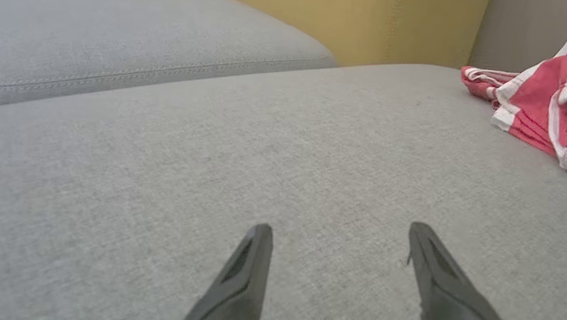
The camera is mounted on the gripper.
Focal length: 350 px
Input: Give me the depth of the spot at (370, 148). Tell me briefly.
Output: Looks like 23 centimeters.
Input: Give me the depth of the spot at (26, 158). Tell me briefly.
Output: Looks like 19 centimeters.
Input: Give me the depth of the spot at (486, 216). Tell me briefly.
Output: Looks like 18 centimeters.
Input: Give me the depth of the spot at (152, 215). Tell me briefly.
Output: Looks like 16 centimeters.
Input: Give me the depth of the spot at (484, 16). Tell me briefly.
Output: Looks like 75 centimeters.
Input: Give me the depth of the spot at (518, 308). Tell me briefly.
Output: Looks like 13 centimeters.
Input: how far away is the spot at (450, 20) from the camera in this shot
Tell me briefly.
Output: About 69 centimeters from the camera.
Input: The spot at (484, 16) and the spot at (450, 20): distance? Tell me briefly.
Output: Close to 13 centimeters.
